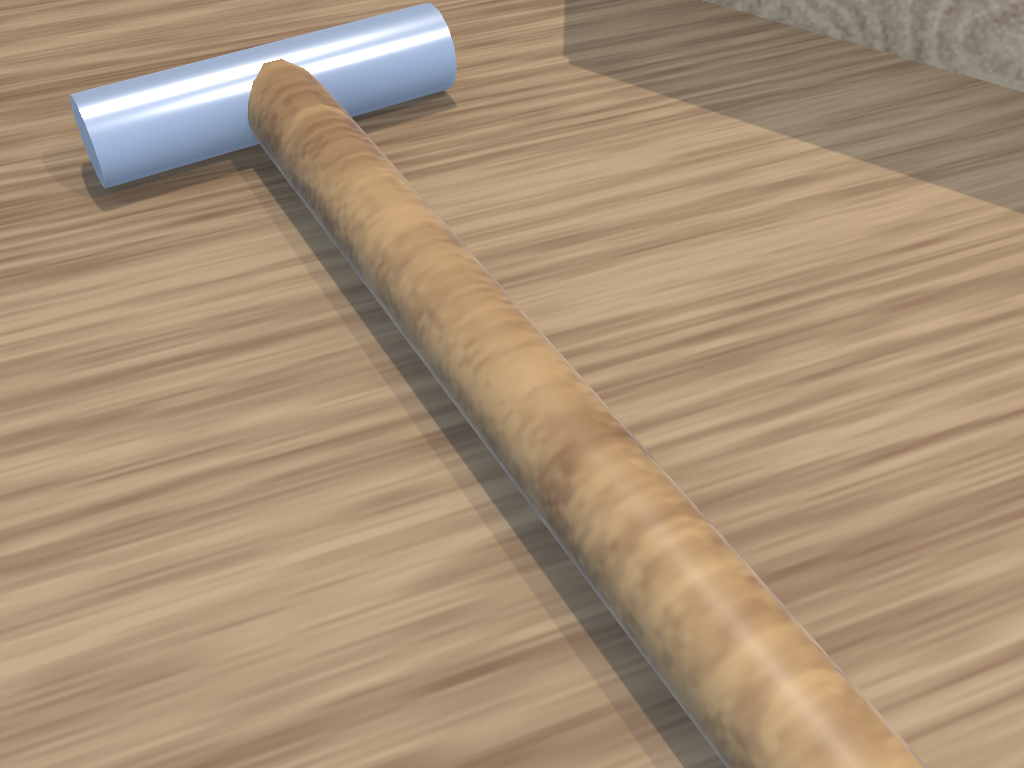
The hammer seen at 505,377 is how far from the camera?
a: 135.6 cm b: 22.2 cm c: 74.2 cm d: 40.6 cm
b

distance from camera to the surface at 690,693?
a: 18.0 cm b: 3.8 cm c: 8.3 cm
a

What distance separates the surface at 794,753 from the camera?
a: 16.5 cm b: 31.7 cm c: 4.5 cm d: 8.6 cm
a

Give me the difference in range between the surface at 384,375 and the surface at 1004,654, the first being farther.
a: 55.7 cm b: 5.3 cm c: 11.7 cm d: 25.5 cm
b

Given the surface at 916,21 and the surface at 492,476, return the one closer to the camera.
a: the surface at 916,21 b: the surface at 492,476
b

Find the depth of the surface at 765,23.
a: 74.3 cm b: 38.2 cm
b

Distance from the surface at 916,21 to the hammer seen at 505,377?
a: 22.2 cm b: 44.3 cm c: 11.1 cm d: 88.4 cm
a

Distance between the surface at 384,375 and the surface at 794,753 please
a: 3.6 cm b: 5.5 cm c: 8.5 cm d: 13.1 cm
d

